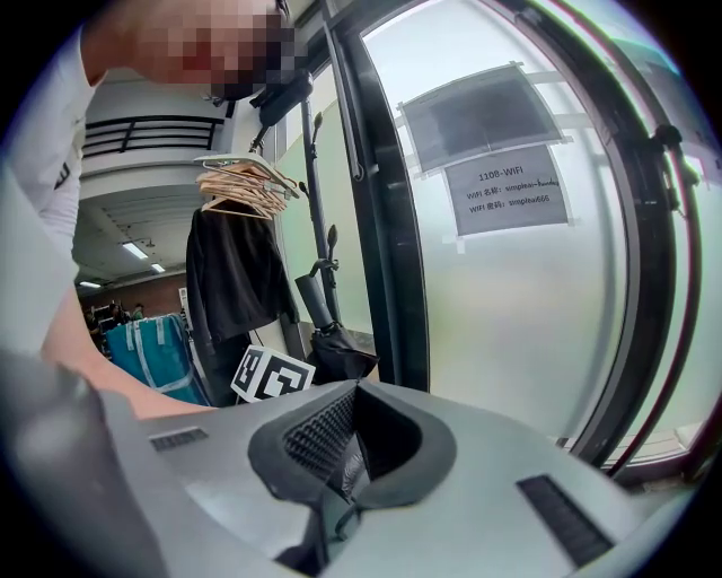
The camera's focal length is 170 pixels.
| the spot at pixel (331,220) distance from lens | 0.76 m. |
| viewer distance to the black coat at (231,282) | 0.67 m. |
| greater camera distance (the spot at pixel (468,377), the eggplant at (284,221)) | Eggplant not found. |
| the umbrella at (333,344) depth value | 0.25 m. |
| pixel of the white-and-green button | No white-and-green button in view. |
